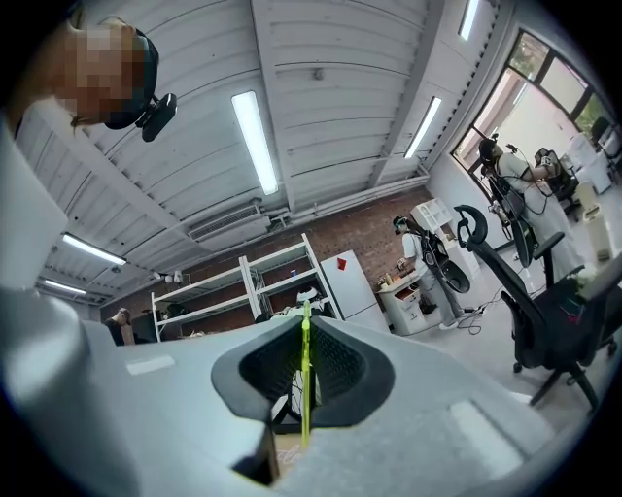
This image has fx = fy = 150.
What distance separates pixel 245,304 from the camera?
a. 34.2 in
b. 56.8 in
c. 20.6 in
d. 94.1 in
d
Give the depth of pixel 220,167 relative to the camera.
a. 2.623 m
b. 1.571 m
b
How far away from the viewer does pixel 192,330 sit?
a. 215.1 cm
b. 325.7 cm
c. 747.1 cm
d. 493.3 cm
a
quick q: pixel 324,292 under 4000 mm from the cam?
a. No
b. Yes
b
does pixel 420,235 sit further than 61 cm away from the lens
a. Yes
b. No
a
